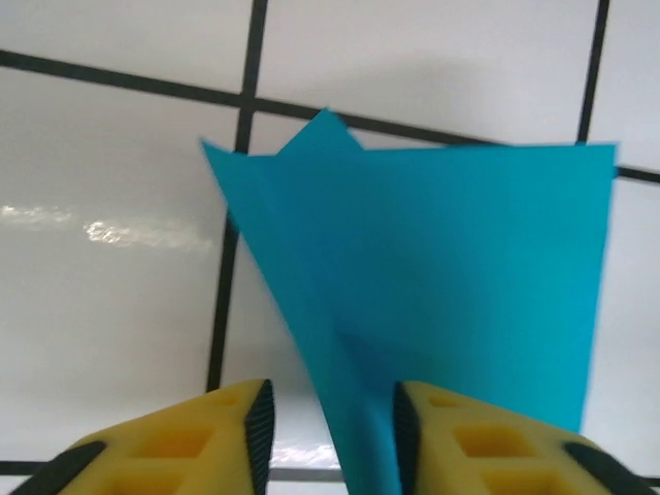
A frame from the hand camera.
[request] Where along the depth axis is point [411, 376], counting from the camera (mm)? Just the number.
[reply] 116
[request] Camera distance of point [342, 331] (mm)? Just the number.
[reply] 113
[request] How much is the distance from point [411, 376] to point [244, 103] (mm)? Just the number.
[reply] 88
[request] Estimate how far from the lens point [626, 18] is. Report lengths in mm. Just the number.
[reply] 123
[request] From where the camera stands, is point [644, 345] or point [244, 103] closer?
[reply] point [244, 103]
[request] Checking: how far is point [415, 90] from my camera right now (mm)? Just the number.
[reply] 113
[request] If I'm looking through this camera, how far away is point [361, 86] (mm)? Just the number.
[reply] 111
